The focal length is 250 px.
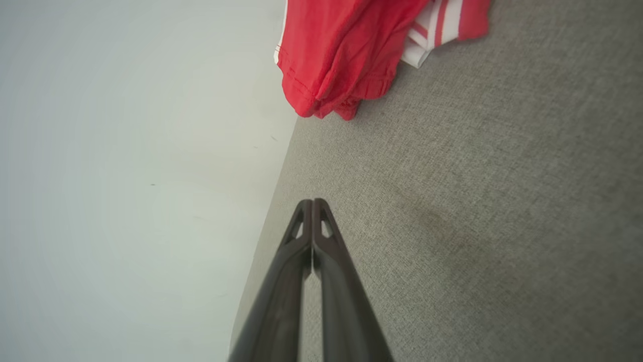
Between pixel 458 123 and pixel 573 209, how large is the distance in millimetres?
69

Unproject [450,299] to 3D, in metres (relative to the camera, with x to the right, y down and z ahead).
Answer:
(0.064, 0.050, 0.121)

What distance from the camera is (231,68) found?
488 millimetres

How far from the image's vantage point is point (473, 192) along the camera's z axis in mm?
121

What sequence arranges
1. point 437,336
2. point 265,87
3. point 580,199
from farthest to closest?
point 265,87, point 437,336, point 580,199

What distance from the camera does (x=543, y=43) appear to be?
0.104 meters

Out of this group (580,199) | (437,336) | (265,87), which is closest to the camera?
(580,199)

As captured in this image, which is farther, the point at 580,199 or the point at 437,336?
the point at 437,336

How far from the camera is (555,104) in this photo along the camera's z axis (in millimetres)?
98

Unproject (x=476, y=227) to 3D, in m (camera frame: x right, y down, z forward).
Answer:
(0.074, 0.013, 0.117)

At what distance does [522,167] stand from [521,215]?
21 millimetres

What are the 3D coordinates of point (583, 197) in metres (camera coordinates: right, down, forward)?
(0.096, -0.001, 0.086)

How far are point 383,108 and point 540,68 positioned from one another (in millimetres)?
112

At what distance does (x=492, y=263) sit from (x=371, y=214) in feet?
0.291

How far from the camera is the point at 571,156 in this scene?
3.58 inches

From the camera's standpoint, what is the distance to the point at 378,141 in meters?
0.202

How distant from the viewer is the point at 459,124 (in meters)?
0.135

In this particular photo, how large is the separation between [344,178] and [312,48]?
0.110 meters

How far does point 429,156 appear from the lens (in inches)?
5.89

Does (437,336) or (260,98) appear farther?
(260,98)

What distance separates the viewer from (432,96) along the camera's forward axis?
6.27 inches

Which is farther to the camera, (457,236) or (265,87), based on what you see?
(265,87)

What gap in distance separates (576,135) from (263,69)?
527mm
